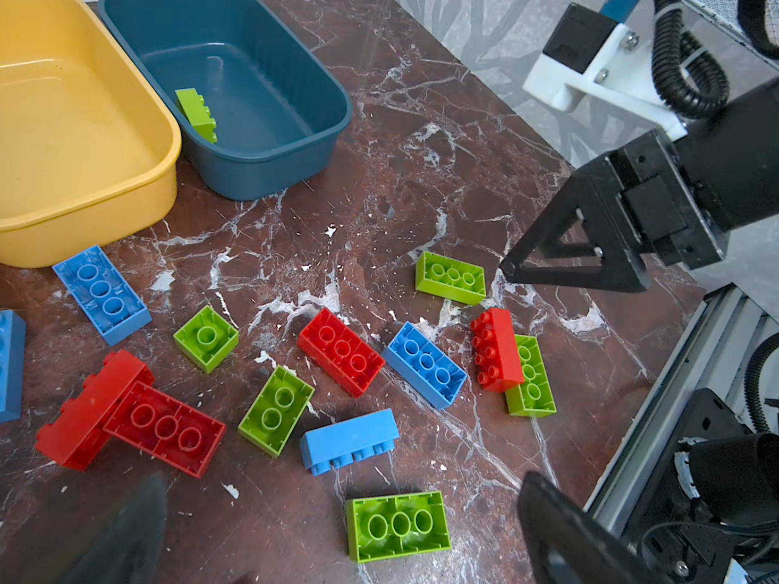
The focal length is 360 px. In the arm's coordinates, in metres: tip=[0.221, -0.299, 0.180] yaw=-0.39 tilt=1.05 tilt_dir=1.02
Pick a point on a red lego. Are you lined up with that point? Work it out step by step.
Red lego: pixel (330, 342)
Spot straight below the gripper: (270, 520)
Gap right in the picture ≈ 0.033 m
Gap up in the picture ≈ 0.110 m
Picture right, in the arm's axes = (cos(yaw), sin(yaw)) = (cos(-0.39), sin(-0.39)) = (0.925, -0.380)
Picture up, in the arm's axes = (-sin(yaw), cos(yaw)) = (0.380, 0.925)
Move = gap right × picture right + gap up × picture up = 0.033 × (0.925, -0.380) + 0.110 × (0.380, 0.925) = (0.072, 0.089) m
Goal = tip + move = (0.221, -0.299) + (0.072, 0.089) = (0.293, -0.210) m
Length of the move = √(0.072² + 0.089²) = 0.114 m
Lined up (within 0.02 m)? 0.114 ≥ 0.02, so no
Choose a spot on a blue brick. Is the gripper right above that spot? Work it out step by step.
Blue brick: pixel (103, 294)
Spot straight below the gripper: (270, 520)
Gap right in the picture ≈ -0.135 m
Gap up in the picture ≈ 0.134 m
Picture right, in the arm's axes = (cos(yaw), sin(yaw)) = (cos(-0.39), sin(-0.39)) = (0.925, -0.380)
Picture up, in the arm's axes = (-sin(yaw), cos(yaw)) = (0.380, 0.925)
Move = gap right × picture right + gap up × picture up = -0.135 × (0.925, -0.380) + 0.134 × (0.380, 0.925) = (-0.074, 0.175) m
Goal = tip + move = (0.221, -0.299) + (-0.074, 0.175) = (0.147, -0.124) m
Length of the move = √((-0.074)² + 0.175²) = 0.190 m
Lined up (within 0.02 m)? 0.190 ≥ 0.02, so no
